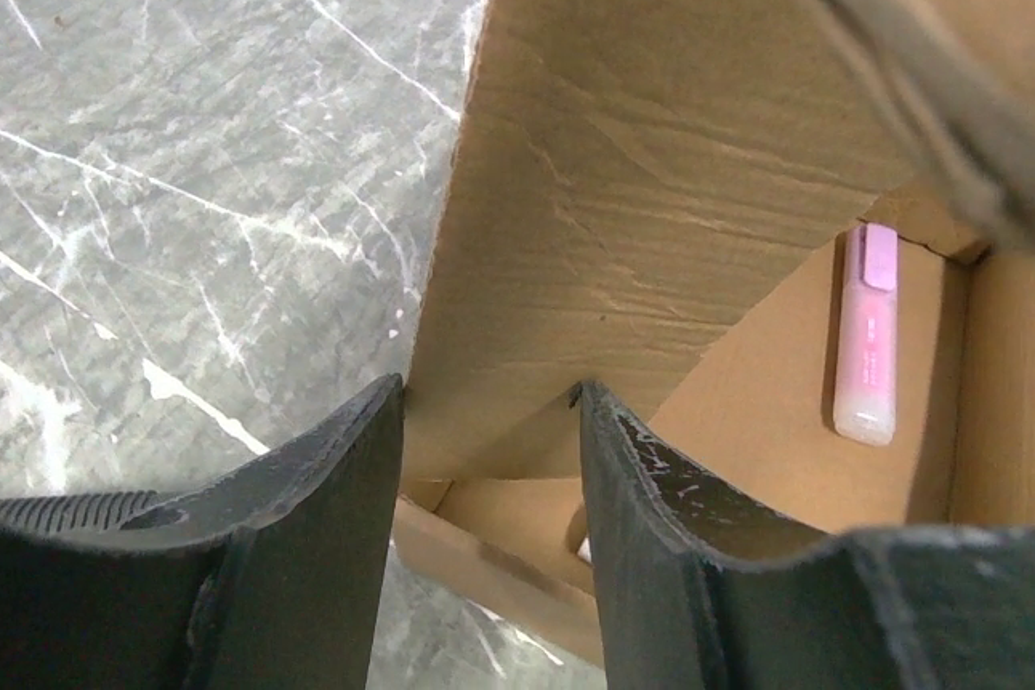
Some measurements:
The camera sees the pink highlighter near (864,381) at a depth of 28.2 cm.
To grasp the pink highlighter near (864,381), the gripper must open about 2.3 cm.
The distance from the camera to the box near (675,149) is 9.5 cm.
